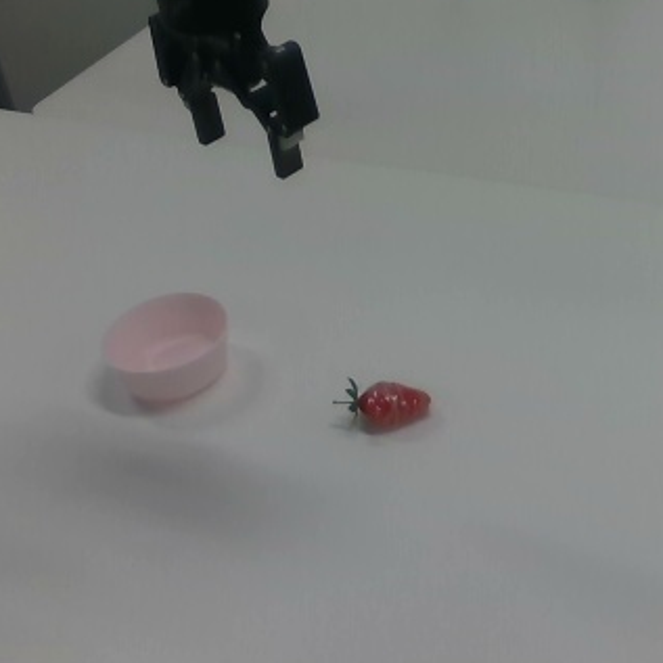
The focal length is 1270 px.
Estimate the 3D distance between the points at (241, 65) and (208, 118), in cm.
10.2
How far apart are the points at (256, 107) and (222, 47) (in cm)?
4.8
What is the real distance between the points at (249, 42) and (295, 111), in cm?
5.6
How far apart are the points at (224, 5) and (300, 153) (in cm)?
12.1
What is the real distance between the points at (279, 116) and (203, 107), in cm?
11.2
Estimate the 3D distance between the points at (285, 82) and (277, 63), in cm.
1.5
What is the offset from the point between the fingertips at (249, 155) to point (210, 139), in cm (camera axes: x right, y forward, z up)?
-3.3, 2.4, 1.4
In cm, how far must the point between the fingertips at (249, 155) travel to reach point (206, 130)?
4.5
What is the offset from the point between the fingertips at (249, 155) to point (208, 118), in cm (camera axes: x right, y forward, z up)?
-3.4, 1.6, 3.0
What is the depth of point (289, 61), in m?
0.855
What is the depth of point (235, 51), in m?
0.870
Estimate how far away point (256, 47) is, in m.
0.868
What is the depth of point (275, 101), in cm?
86.3
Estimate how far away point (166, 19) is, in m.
0.863
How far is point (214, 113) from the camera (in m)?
0.967
